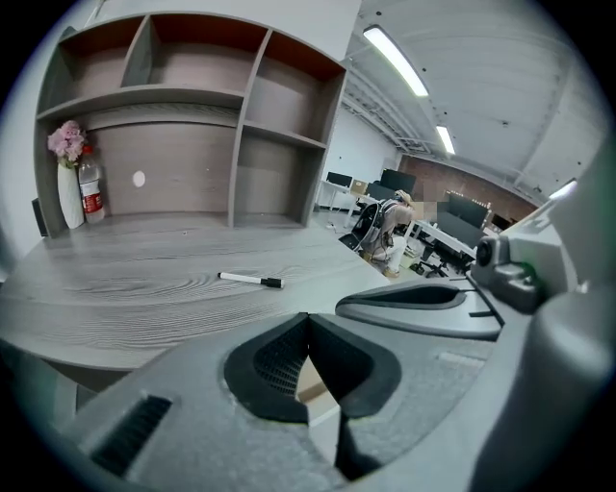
**Question:** how far past the marker at pixel (250, 281) is the point at (421, 263), depth-wise
**Answer:** 195 centimeters, approximately.

**Question:** how far past the point at (339, 186) is the point at (397, 141), depth-wise
**Answer:** 82 centimeters, approximately.

**Question:** how far past the point at (208, 294) is the point at (320, 117), depth-wise
**Answer:** 21 centimeters, approximately.

